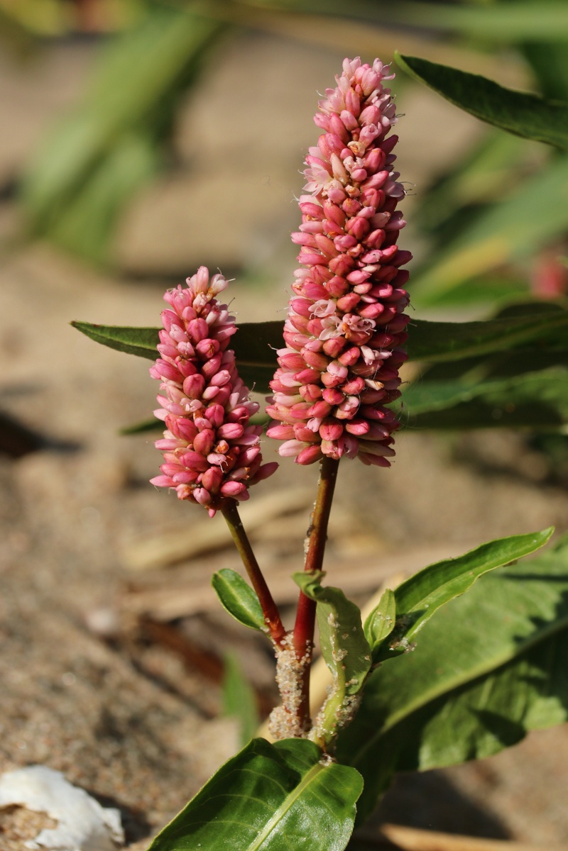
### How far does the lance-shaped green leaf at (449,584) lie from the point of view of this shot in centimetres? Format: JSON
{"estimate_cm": 12.0}

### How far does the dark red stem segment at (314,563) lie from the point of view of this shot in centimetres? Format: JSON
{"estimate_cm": 11.8}

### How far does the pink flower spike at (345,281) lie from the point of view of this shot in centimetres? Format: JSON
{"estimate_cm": 10.9}

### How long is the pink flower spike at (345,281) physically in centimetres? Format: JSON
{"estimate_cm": 3.3}

